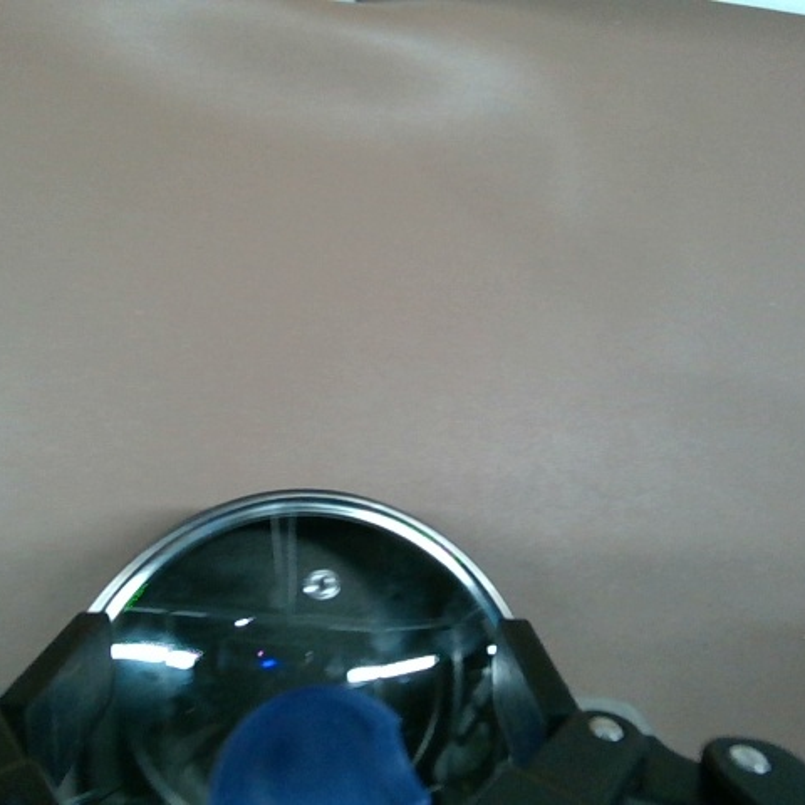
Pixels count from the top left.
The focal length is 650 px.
Looking at the wrist camera feed, what's the up/down separation between the blue knob at (x=311, y=752) and the gripper's pointing line, in mm? Just the number. Count up as positive.
-33
Compute the distance along the gripper's forward axis from the finger tips to the blue knob at (x=311, y=752). Use mm. Just the number.
10
